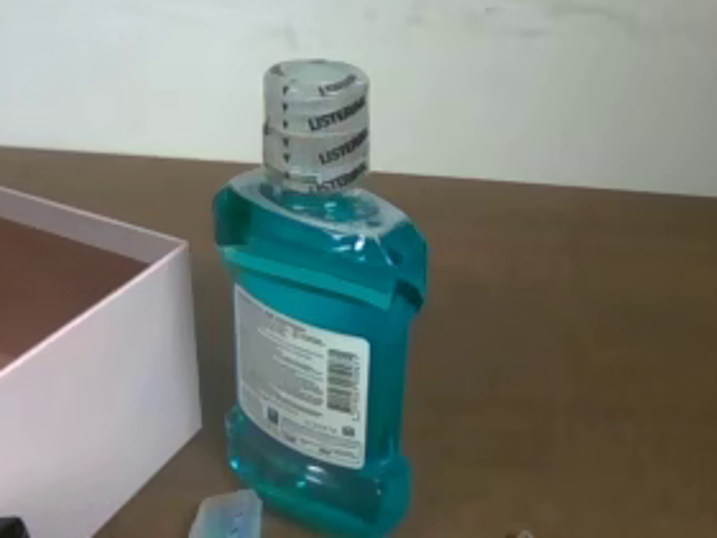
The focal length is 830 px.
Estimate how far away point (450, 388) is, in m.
0.41
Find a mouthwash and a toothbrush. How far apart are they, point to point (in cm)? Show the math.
Mouthwash: pixel (322, 248), depth: about 25.3 cm
Toothbrush: pixel (225, 534), depth: about 30.1 cm
Difference across the image: about 11.2 cm
Depth difference = 30.1 - 25.3 = 4.8 cm
Straight-line distance = sqrt(difference across the image^2 + depth difference^2) = sqrt(11.2^2 + 4.8^2) = 12.2 cm
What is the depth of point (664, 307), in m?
0.49
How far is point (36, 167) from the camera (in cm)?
58.6
